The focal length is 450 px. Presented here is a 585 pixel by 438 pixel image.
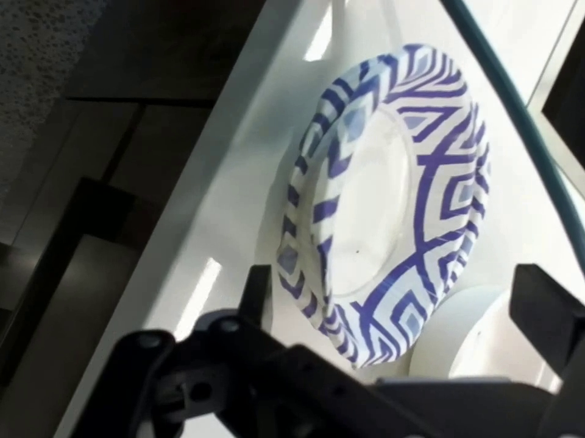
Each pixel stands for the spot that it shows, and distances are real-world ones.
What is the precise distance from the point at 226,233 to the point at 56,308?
14.7 centimetres

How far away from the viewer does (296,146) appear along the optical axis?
22.8 centimetres

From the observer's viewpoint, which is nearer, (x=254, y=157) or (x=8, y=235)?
(x=254, y=157)

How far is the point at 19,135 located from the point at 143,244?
0.784 metres

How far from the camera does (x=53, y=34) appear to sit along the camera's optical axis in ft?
2.857

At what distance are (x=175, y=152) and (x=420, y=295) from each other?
6.63 inches

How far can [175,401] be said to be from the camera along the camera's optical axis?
0.368 ft

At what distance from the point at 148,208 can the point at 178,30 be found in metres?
0.175

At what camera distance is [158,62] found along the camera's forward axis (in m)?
0.381

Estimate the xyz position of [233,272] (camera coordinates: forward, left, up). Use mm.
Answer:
(226, 29, -27)

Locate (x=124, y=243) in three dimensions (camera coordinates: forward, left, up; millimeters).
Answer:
(288, 106, -15)

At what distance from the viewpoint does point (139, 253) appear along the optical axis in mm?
270

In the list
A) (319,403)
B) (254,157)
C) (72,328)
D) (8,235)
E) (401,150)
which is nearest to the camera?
(319,403)

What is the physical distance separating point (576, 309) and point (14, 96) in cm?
99.7

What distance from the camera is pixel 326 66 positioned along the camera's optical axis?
22.7 centimetres

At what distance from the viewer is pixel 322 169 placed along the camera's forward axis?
16.6 cm

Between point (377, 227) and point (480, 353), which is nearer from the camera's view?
point (377, 227)

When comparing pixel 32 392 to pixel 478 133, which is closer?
pixel 478 133

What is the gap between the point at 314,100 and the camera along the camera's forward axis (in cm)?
22.7

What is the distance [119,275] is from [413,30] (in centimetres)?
22.7

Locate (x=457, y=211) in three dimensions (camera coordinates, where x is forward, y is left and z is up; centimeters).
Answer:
(25.1, -9.4, 0.4)

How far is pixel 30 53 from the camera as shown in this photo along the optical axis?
34.04 inches

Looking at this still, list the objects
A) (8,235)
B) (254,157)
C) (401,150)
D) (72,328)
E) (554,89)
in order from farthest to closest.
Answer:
(8,235)
(554,89)
(72,328)
(401,150)
(254,157)
